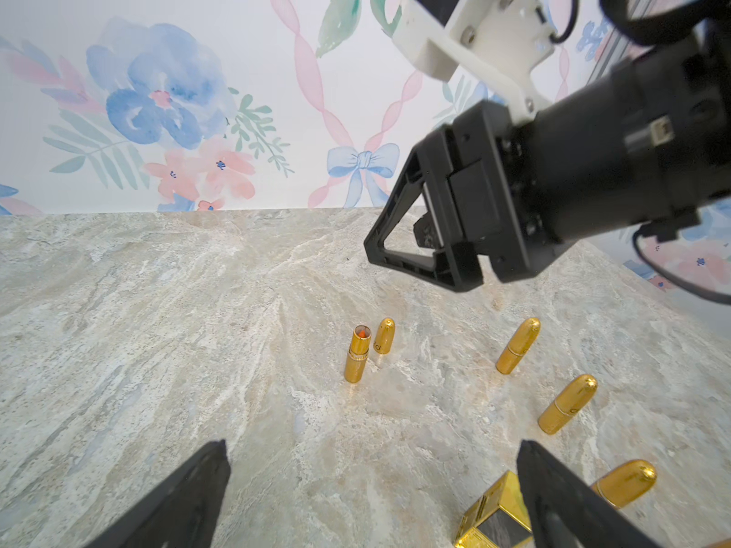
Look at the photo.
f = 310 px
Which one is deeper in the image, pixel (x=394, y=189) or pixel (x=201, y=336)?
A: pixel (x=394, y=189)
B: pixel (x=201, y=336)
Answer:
B
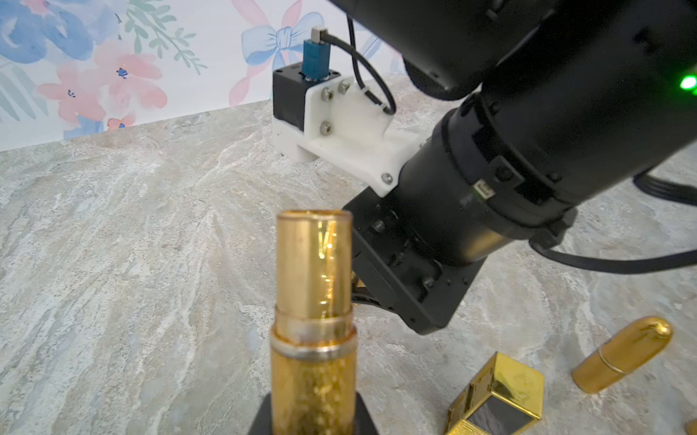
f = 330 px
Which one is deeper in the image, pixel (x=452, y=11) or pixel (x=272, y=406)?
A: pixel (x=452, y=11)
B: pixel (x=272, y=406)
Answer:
A
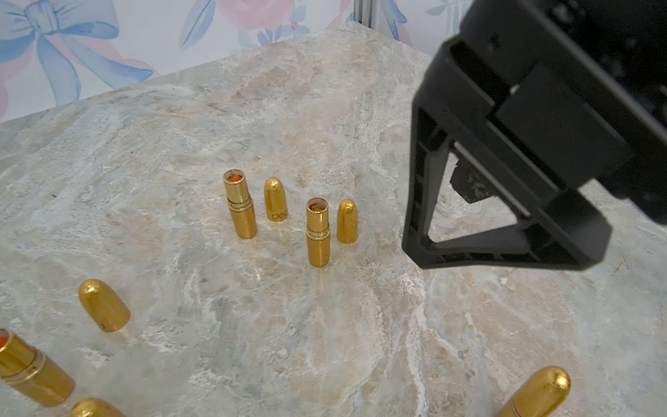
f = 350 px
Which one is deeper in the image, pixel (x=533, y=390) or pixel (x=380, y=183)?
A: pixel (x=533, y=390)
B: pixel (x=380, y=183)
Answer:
B
